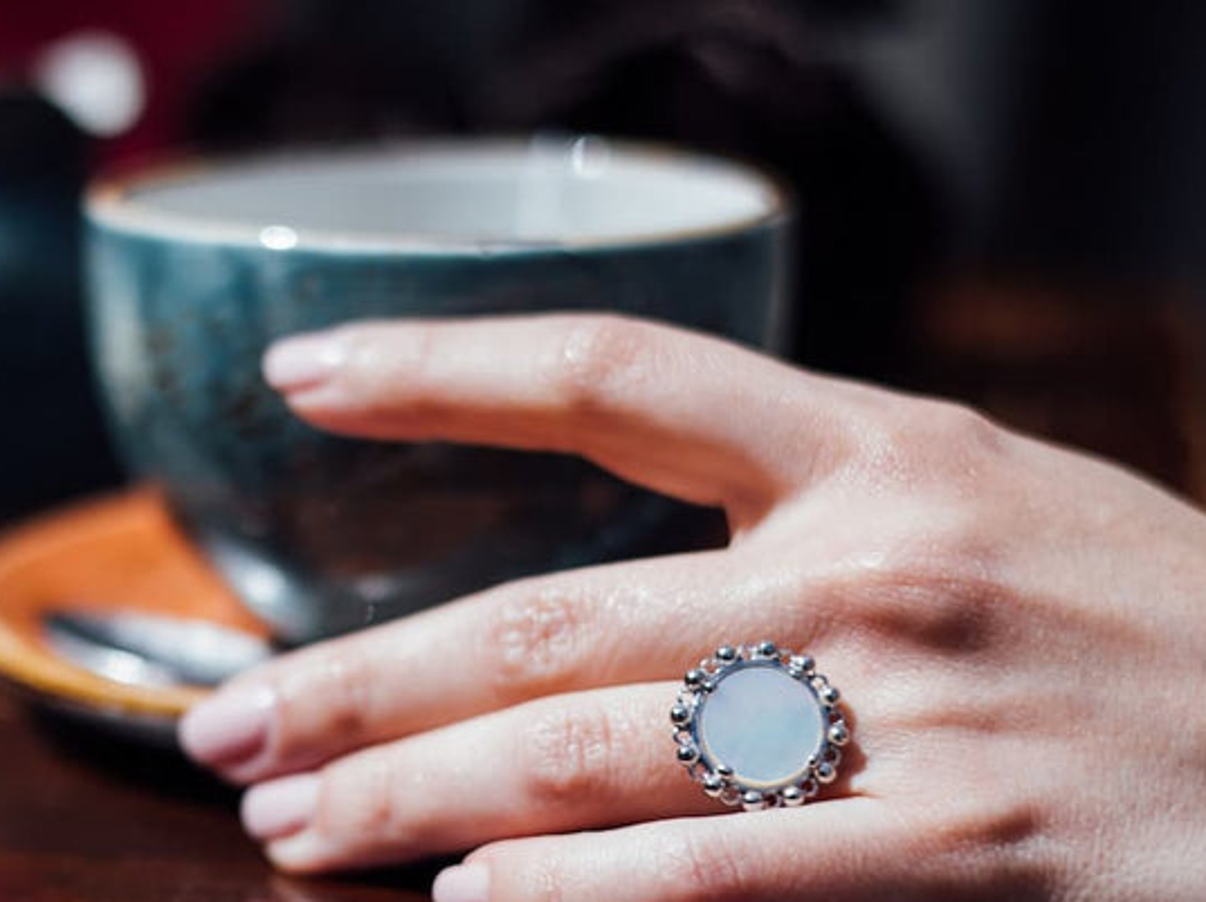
[INFO] the teal ceramic cup at column 391, row 263 end-to-end length (millimetres): 97
[INFO] width (the silver ring) (millimetres): 22
